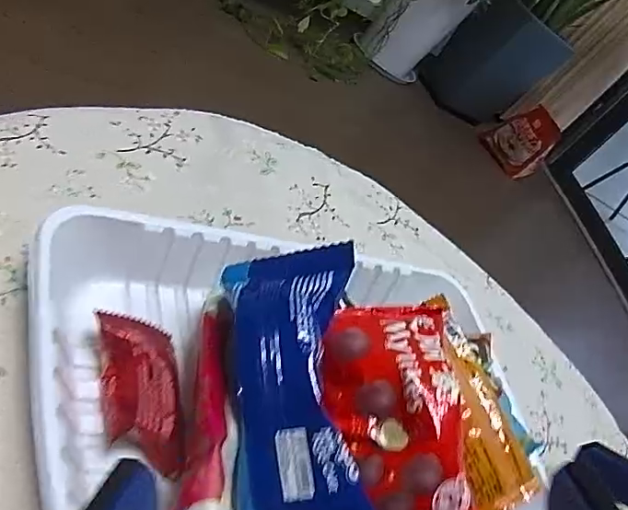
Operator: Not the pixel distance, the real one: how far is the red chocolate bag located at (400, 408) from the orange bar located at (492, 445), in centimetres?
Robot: approx 7.2 centimetres
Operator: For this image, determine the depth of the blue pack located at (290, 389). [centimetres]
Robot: 22.6 centimetres from the camera.
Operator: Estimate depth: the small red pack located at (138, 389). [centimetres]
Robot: Estimated at 22.7 centimetres.
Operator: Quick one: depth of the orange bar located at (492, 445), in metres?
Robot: 0.273 metres.
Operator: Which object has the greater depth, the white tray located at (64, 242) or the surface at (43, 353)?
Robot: The white tray located at (64, 242) sits farther back.
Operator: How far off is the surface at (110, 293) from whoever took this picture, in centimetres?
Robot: That's 26.6 centimetres.
